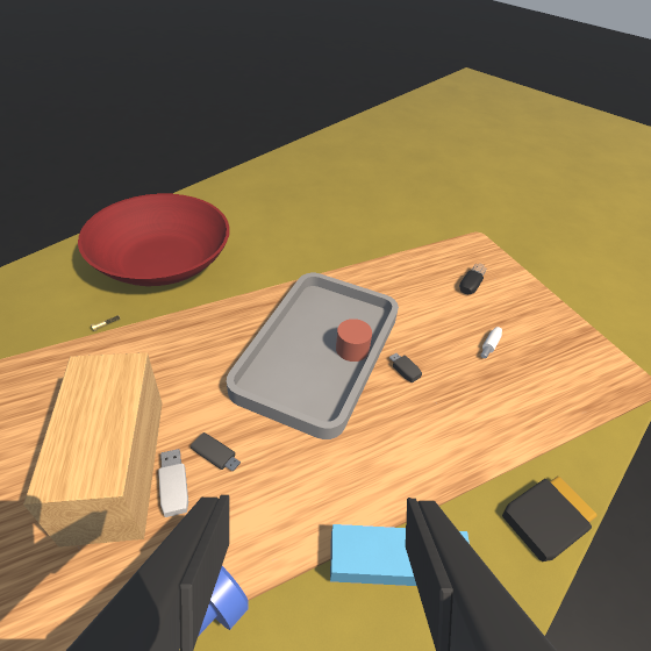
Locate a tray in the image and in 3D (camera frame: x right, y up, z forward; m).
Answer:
(307, 358), at (-0.014, -0.026, 0.396)

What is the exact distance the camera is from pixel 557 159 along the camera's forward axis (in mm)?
684

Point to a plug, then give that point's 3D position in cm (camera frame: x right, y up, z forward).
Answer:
[215,452], at (-7.3, -8.5, 33.0)

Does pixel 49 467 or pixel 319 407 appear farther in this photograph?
pixel 319 407

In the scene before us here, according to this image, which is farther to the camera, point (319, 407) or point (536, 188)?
point (536, 188)

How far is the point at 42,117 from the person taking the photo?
85.69 inches

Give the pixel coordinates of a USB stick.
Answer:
(172, 484)

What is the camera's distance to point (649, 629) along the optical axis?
2.938ft

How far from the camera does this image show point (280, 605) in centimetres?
27.6

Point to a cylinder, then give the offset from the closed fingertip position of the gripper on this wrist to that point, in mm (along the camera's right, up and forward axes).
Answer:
(353,340), offset (24, 39, 257)

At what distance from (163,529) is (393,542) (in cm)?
13.7

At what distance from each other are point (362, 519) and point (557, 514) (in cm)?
12.3

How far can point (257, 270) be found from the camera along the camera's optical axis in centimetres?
47.8

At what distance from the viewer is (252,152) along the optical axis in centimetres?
206.9

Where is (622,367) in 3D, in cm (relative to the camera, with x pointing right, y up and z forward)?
(24.7, -3.5, 41.4)

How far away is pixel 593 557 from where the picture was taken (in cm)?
98.0

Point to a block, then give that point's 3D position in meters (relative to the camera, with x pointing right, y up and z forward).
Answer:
(371, 555), at (0.026, -0.130, 0.281)

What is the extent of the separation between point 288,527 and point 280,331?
6.40 inches

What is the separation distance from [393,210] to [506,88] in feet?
1.549

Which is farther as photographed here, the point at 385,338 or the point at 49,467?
the point at 385,338

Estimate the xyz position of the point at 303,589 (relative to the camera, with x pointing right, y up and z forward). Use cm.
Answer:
(-1.2, -15.0, 28.2)

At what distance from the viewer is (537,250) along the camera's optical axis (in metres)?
0.530
